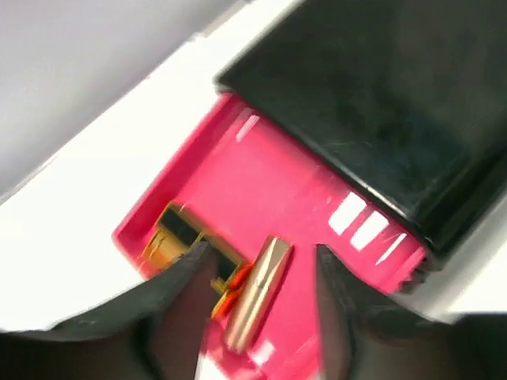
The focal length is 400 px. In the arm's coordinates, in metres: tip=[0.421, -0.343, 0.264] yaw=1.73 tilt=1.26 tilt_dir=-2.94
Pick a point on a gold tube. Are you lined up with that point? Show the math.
Gold tube: at (262, 284)
Spot straight below the gripper: (297, 302)
Error right in the picture ≈ -0.022 m
Error up in the picture ≈ 0.011 m
Picture right, in the arm's axes = (cos(yaw), sin(yaw)) = (cos(1.73), sin(1.73)) = (-0.159, 0.987)
Picture up, in the arm's axes = (-sin(yaw), cos(yaw)) = (-0.987, -0.159)
Move = error right * picture right + error up * picture up = -0.022 * (-0.159, 0.987) + 0.011 * (-0.987, -0.159) = (-0.007, -0.023) m
New position = tip + move = (0.421, -0.343) + (-0.007, -0.023) = (0.414, -0.366) m
Distance to move = sqrt((-0.007)^2 + (-0.023)^2) = 0.024 m
Lined up (within 0.02 m)? 0.024 >= 0.02, so no
